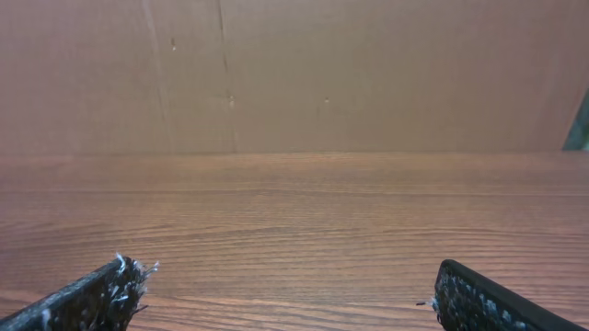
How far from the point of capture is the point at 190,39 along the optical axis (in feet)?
1.85

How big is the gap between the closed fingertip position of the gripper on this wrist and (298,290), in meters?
0.24

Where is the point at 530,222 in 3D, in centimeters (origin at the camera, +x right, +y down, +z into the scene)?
(31.8, 7.7, 39.3)

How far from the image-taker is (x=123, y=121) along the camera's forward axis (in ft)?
2.12

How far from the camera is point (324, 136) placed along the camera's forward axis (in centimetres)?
62.3

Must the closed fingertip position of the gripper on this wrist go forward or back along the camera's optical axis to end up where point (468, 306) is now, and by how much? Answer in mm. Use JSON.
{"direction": "back", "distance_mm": 17}

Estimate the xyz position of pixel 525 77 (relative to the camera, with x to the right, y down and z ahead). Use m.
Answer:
(0.427, -0.158, 0.542)

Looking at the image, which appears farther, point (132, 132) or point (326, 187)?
point (132, 132)

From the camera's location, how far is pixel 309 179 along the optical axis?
1.730ft

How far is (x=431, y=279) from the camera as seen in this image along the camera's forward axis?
1.036 feet

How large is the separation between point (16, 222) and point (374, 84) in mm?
636

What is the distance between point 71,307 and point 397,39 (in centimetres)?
58.5

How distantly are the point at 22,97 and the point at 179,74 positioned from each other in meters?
0.36

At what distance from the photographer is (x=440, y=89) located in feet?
1.85

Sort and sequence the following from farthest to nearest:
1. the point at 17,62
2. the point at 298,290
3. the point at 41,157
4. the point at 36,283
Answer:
the point at 41,157 > the point at 17,62 > the point at 36,283 > the point at 298,290

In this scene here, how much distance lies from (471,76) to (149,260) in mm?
608

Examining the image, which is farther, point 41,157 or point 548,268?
point 41,157

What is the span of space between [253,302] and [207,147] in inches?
16.55

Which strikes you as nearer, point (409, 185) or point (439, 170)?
point (409, 185)

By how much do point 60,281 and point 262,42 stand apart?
0.47 m

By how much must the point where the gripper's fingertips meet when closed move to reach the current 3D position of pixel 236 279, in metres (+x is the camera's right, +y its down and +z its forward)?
(-0.061, 0.093, 0.234)

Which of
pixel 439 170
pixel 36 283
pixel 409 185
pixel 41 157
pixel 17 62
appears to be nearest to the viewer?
pixel 36 283

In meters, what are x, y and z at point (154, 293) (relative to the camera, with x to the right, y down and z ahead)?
(-0.146, 0.138, 0.316)

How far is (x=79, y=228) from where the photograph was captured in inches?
16.73

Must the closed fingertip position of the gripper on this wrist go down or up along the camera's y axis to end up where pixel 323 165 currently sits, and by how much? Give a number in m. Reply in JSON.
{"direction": "up", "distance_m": 0.033}

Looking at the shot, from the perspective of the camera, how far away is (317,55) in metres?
0.56

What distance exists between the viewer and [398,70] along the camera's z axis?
0.56 meters
